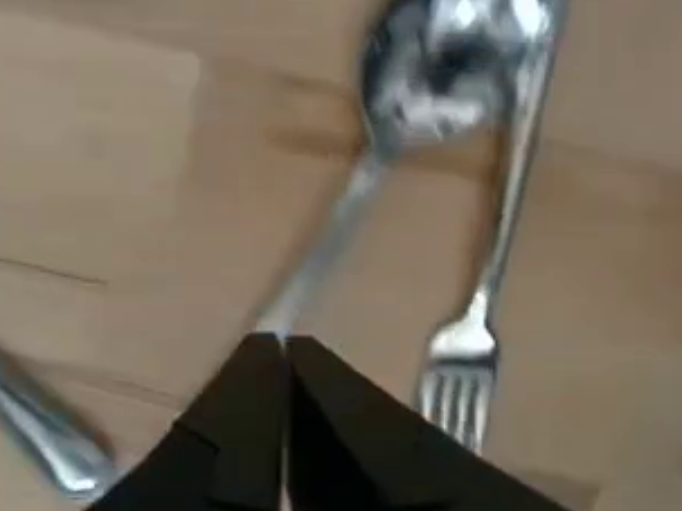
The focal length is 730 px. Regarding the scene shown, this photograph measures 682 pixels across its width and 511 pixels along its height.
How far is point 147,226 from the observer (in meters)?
0.197

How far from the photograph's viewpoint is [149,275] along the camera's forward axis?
200 millimetres

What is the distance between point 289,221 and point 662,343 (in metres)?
0.112

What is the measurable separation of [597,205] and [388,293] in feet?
0.200

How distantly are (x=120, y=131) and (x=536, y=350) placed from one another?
13.2 centimetres

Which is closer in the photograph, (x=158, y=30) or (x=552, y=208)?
(x=158, y=30)

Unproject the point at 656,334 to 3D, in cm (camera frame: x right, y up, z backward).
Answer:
(8.7, -2.2, -22.4)

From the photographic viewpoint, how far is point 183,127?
191mm

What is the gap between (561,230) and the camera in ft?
0.696

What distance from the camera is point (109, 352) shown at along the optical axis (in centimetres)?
20.5

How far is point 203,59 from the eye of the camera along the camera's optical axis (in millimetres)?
187

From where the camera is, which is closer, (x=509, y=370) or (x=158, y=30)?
(x=158, y=30)

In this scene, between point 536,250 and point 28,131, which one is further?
point 536,250

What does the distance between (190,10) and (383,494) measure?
0.150 m

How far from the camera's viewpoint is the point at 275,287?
20.6 centimetres

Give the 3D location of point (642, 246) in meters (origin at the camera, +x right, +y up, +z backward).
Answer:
(0.081, 0.003, -0.216)

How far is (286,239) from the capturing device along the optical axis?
203mm

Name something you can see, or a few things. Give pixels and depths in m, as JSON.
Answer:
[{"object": "spoon", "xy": [446, 12], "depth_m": 0.193}]
